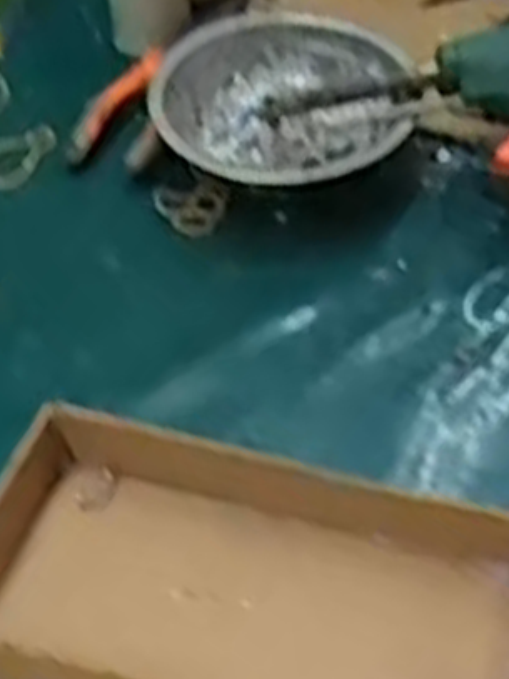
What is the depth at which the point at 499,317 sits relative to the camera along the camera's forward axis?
0.595 meters

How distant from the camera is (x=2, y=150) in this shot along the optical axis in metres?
0.673

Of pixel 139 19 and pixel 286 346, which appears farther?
pixel 139 19

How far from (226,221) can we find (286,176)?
37 mm

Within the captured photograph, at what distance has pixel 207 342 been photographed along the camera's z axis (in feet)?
1.940

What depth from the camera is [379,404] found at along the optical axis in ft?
1.856

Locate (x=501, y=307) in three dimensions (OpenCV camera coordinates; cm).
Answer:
(10.9, -1.3, 59.8)

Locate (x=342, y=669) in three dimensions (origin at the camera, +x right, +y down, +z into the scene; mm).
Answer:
(33, 120, 470)

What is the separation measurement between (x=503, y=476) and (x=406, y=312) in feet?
0.340

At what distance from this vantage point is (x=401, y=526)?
496 millimetres

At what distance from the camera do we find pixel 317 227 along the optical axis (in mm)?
634

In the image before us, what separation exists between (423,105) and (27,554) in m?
0.292

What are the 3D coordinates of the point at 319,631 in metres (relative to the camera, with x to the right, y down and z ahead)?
(0.025, 0.109, 0.482)

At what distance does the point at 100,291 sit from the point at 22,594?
0.540ft

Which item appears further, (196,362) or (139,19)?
(139,19)

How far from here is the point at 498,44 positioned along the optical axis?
2.036 feet

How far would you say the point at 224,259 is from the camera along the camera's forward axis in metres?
0.629

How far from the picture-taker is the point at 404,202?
2.101 feet

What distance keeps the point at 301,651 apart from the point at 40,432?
0.133 m
